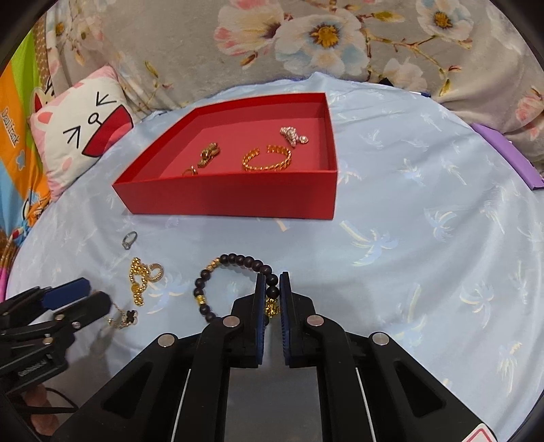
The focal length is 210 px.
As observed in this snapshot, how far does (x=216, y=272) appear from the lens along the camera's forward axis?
157mm

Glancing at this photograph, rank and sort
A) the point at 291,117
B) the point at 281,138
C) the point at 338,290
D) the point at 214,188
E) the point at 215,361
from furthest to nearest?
1. the point at 291,117
2. the point at 281,138
3. the point at 214,188
4. the point at 338,290
5. the point at 215,361

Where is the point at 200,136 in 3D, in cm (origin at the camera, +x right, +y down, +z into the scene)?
(-13.2, -16.6, 34.0)

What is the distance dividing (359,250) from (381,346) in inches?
4.07

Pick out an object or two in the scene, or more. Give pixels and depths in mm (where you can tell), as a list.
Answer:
- gold open bangle (268, 158)
- red box (231, 197): 174 mm
- floral blanket (306, 40)
- dark beaded bracelet (217, 272)
- cartoon cat cushion (81, 136)
- pale blue cloth (408, 221): 163 mm

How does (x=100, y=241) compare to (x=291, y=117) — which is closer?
(x=100, y=241)

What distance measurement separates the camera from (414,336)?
0.10m

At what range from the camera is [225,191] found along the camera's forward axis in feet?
0.56

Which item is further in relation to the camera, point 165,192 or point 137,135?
point 137,135

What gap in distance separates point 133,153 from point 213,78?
0.29m

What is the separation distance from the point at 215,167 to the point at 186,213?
0.09 metres

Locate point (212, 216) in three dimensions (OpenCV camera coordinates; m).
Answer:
(-0.059, -0.012, 0.199)

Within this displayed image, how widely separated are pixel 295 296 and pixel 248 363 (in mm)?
41

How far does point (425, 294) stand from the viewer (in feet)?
0.38

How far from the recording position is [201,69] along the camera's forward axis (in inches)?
16.67

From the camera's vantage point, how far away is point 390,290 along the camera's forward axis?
126 millimetres

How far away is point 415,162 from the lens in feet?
0.71

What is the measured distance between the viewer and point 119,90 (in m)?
0.43
